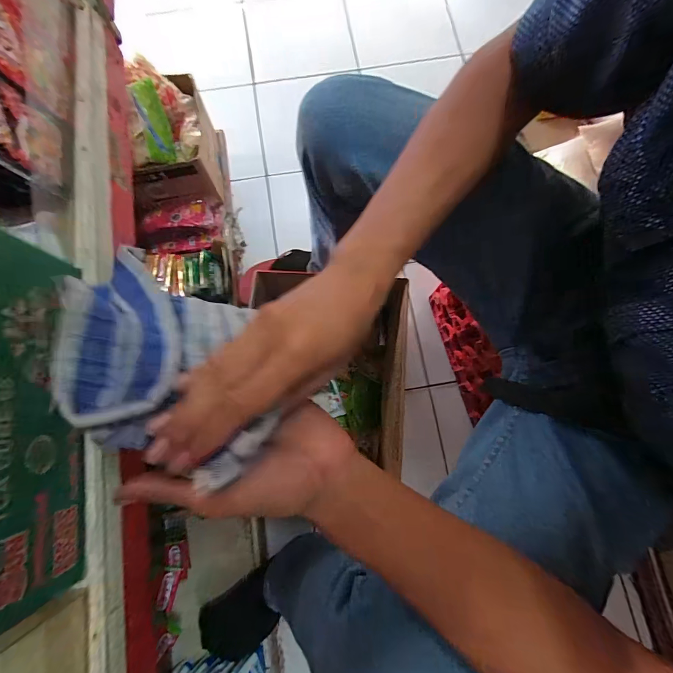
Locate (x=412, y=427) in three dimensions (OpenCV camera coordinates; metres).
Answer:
(0.168, 0.202, 0.763)

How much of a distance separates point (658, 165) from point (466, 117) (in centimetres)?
15.0

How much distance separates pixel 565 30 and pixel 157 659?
827mm

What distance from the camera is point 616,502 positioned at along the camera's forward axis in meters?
0.300

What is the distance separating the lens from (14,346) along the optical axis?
0.230m

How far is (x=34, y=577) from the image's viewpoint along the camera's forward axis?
222mm

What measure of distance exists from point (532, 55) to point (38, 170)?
404mm

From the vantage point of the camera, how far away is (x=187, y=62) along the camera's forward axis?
1.224 m

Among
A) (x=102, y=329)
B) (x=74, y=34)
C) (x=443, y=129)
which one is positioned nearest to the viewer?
(x=102, y=329)

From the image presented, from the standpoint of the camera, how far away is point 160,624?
536 millimetres

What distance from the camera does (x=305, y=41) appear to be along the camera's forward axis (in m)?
1.116

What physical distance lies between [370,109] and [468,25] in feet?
3.978

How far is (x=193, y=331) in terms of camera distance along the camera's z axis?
25.4 centimetres

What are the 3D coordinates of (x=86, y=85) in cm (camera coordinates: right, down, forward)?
(-25.3, -25.4, 34.5)

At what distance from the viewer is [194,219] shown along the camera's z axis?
0.715 m

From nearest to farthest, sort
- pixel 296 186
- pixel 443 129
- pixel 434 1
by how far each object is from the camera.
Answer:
pixel 443 129
pixel 296 186
pixel 434 1

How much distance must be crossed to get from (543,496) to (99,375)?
37.8 centimetres

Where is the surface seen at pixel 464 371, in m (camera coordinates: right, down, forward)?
(0.272, 0.074, 0.726)

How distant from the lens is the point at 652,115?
202 millimetres

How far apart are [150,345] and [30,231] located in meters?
0.180

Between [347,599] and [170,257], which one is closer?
[347,599]

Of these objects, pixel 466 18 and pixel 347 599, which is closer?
pixel 347 599

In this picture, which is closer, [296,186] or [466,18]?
[296,186]
